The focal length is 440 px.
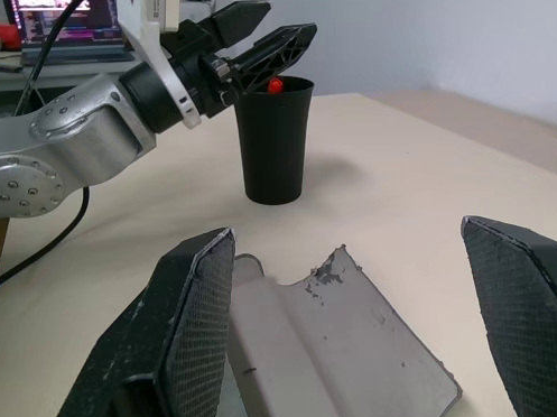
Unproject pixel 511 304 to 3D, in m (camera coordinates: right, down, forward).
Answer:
(0.042, 0.017, 0.077)

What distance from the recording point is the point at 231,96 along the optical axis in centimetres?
31.9

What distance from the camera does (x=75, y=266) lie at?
0.35 meters

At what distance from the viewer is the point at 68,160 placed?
0.30m

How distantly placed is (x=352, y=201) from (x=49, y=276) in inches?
10.97

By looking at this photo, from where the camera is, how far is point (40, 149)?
0.29 meters

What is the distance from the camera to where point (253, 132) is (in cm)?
40.3

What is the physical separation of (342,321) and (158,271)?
0.710 ft

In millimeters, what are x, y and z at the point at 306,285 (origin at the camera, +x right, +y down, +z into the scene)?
(21, 55, 316)

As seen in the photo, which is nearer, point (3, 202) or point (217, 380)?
point (217, 380)

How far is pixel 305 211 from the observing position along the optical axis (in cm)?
43.4

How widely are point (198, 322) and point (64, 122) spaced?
263 mm

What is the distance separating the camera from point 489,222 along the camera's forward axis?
3.58 inches

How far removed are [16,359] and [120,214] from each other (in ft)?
0.57

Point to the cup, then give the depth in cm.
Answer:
[276, 137], 40.6 cm

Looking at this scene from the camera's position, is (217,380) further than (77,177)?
No

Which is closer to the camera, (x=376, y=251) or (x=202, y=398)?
(x=202, y=398)

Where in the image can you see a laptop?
[65,20]

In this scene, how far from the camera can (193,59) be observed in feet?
1.02
